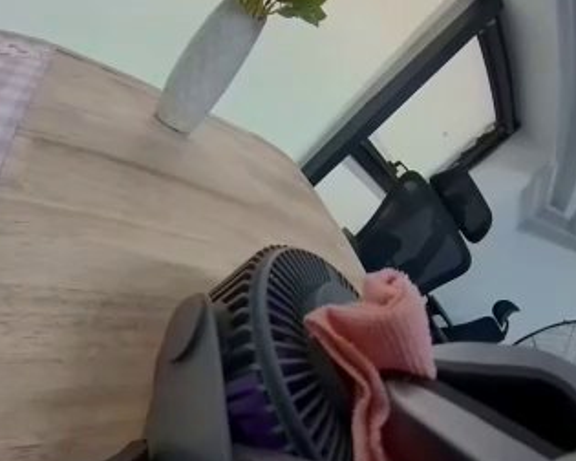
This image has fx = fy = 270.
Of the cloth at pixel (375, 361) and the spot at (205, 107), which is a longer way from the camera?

The spot at (205, 107)

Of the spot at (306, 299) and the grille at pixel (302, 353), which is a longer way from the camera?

The spot at (306, 299)

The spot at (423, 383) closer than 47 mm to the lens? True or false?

False

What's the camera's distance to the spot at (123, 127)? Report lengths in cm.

Approximately 28.0 cm

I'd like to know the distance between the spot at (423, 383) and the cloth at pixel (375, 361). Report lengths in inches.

Approximately 0.8 in

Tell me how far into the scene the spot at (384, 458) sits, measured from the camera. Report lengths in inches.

Approximately 3.1 in

